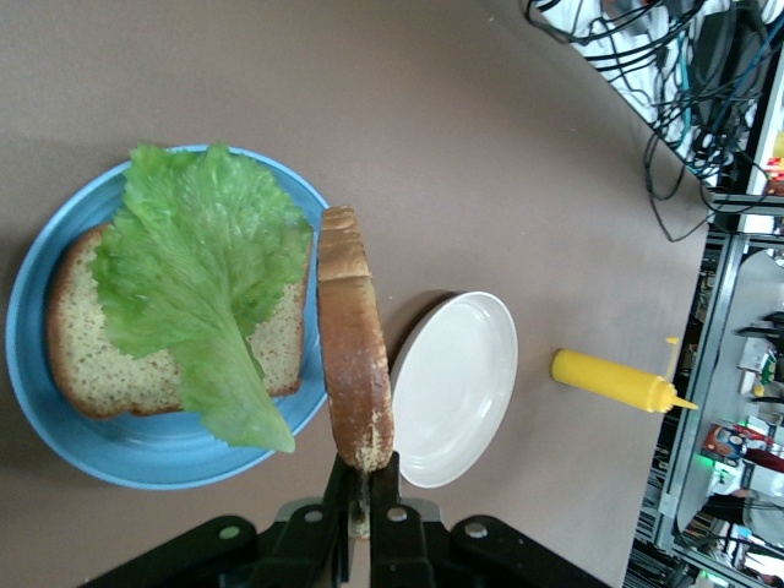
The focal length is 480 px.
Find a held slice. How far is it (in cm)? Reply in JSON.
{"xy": [357, 369], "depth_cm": 12.6}
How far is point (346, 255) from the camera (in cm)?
14.3
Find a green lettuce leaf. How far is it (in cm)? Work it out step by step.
Position in the image: (210, 295)
Edges: (189, 411), (211, 146)
Apparent span = sqrt((211 - 189)^2 + (411 - 146)^2) = 266 px
Physical span: about 14.0 cm
Depth = focal length * physical span / apparent span = 480 * 14.0 / 266 = 25.3 cm
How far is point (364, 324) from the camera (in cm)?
12.7
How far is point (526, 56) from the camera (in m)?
0.497
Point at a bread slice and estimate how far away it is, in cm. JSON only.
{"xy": [86, 355], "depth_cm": 23.5}
